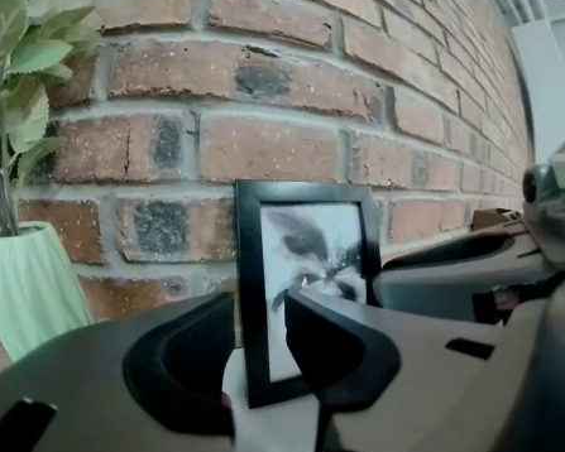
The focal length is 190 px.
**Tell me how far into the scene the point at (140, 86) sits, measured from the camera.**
Approx. 0.084 metres

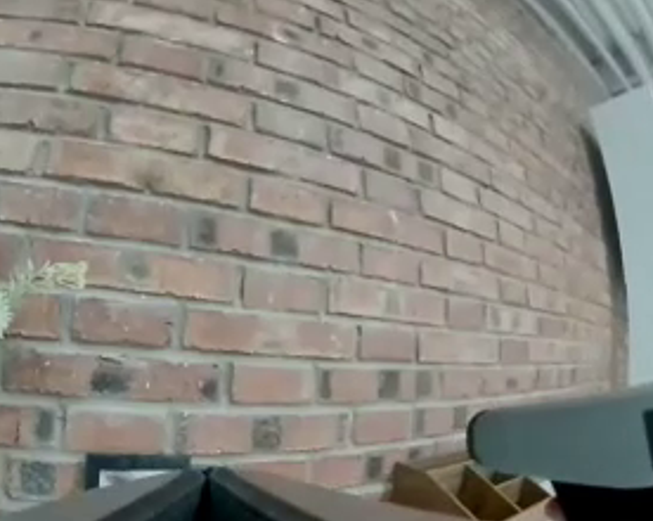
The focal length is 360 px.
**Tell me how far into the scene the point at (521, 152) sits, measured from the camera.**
Approx. 0.913 metres

